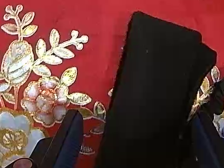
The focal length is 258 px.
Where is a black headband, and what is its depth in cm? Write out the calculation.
Position in the image: (152, 117)
Edges: (107, 110), (185, 129)
Size in the image = √((185 - 107)² + (129 - 110)²) = 80 px
True size ≈ 4.1 cm
Depth = focal length · true size / size in the image = 258 · 4.1 / 80 = 13.2 cm
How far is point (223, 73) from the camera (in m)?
0.16
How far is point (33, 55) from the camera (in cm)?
14.6
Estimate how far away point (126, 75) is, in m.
0.12
